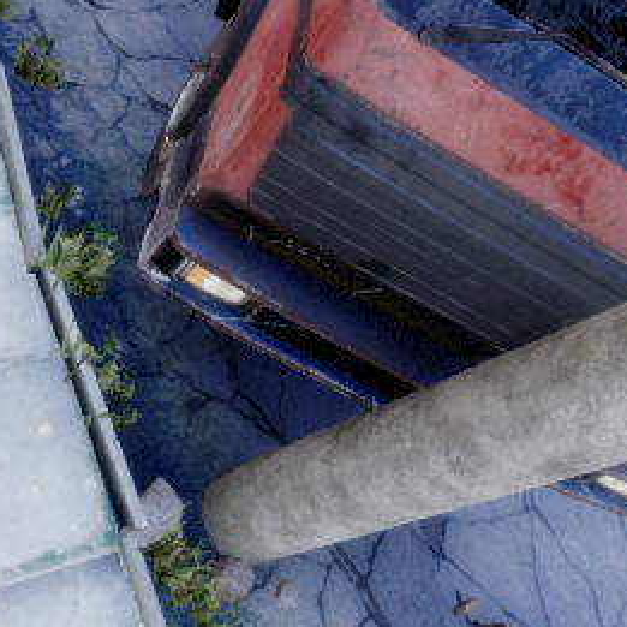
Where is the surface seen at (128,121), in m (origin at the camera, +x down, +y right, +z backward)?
(-1.36, -1.31, -5.16)

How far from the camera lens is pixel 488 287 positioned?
3.06 metres

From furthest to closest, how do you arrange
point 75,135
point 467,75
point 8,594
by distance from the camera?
point 75,135
point 8,594
point 467,75

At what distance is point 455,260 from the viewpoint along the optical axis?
2970 mm

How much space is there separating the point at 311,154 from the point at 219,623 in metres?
2.43

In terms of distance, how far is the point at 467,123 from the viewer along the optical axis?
2.60 meters

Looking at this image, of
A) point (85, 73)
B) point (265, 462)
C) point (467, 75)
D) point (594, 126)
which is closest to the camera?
point (467, 75)

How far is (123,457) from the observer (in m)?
3.80

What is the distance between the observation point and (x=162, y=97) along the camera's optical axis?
17.8 feet

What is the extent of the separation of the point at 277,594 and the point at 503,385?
197 cm

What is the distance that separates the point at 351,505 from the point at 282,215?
1241mm

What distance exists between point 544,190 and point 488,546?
10.1 feet

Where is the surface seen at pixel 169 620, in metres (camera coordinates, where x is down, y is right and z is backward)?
(1.44, -0.71, -3.72)

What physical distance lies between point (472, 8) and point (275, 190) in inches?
34.4

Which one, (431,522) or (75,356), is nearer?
(75,356)

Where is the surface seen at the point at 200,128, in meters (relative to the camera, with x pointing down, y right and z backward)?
(-0.86, -0.54, -3.46)

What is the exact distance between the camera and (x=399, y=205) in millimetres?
2784

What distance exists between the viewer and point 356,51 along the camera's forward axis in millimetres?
2431

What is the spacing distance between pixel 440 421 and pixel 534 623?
2.74m

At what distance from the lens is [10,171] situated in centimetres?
428

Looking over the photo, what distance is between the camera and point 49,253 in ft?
12.9

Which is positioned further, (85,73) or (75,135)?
(85,73)

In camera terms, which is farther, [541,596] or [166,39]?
[166,39]
